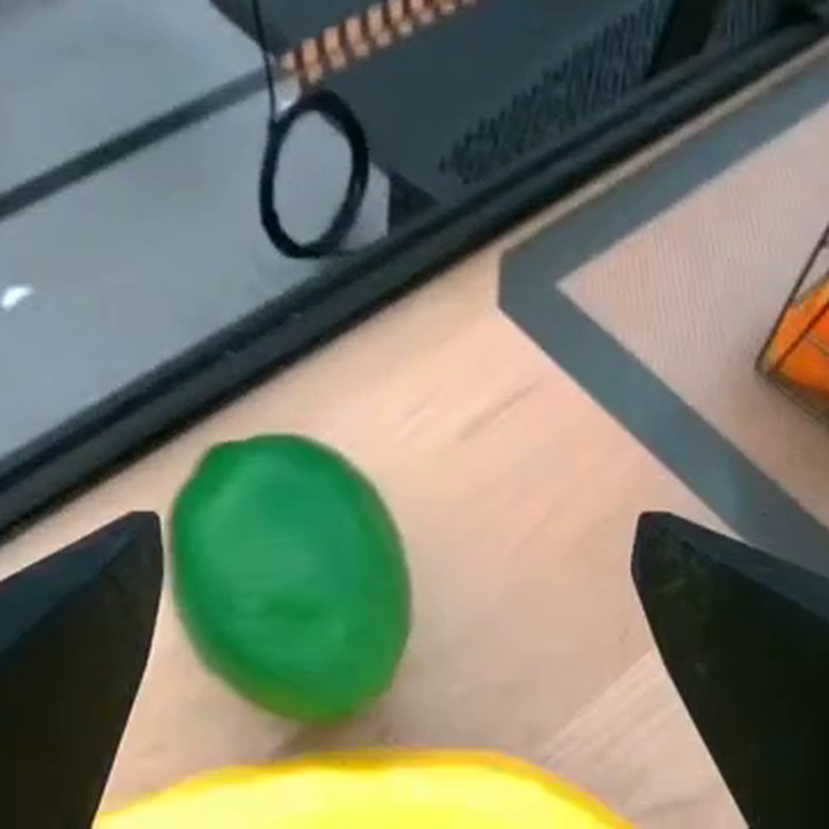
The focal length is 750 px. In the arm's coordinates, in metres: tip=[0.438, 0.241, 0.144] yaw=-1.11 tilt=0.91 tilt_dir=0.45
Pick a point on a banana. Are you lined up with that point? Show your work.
Banana: at (367, 795)
Where the gripper would land, going straight down: (363, 704)
Error right in the picture: about 0.000 m
Error up in the picture: about -0.022 m
Picture right, in the arm's axes = (cos(yaw), sin(yaw)) = (cos(-1.11), sin(-1.11)) = (0.445, -0.896)
Picture up, in the arm's axes = (-sin(yaw), cos(yaw)) = (0.896, 0.445)
Move = error right * picture right + error up * picture up = 0.000 * (0.445, -0.896) + (-0.022) * (0.896, 0.445) = (-0.020, -0.010) m
Target = tip + move = (0.438, 0.241) + (-0.020, -0.010) = (0.418, 0.231) m
Length of the move = sqrt((-0.020)^2 + (-0.010)^2) = 0.022 m
Lined up (within 0.02 m)? 0.022 >= 0.02, so no
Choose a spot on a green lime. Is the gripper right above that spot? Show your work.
Green lime: at (293, 576)
Where the gripper would land, going straight down: (363, 704)
Error right in the picture: about -0.018 m
Error up in the picture: about 0.026 m
Picture right, in the arm's axes = (cos(yaw), sin(yaw)) = (cos(-1.11), sin(-1.11)) = (0.445, -0.896)
Picture up, in the arm's axes = (-sin(yaw), cos(yaw)) = (0.896, 0.445)
Move = error right * picture right + error up * picture up = -0.018 * (0.445, -0.896) + 0.026 * (0.896, 0.445) = (0.015, 0.028) m
Target = tip + move = (0.438, 0.241) + (0.015, 0.028) = (0.453, 0.269) m
Length of the move = sqrt(0.015^2 + 0.028^2) = 0.032 m
Lined up (within 0.02 m)? 0.032 >= 0.02, so no
